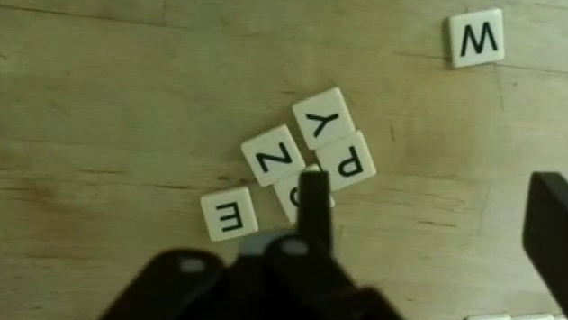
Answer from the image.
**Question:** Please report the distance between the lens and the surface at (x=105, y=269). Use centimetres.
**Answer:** It's 26.0 cm away.

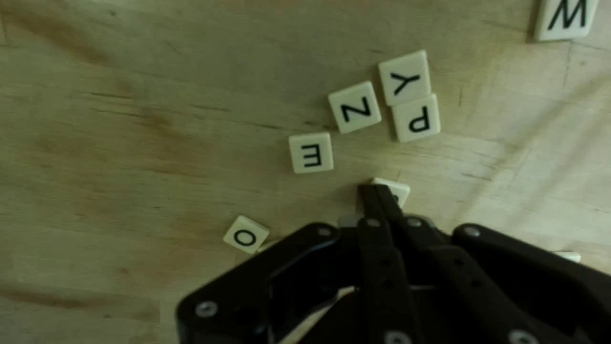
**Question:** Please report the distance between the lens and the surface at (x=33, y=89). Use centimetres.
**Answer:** It's 14.9 cm away.

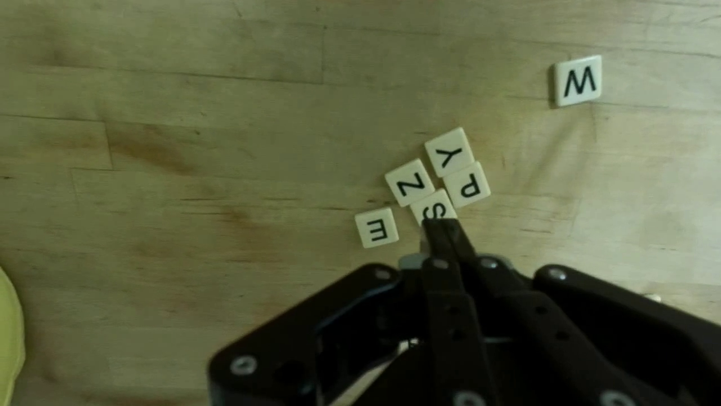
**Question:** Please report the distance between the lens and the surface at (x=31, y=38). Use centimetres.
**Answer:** It's 17.3 cm away.

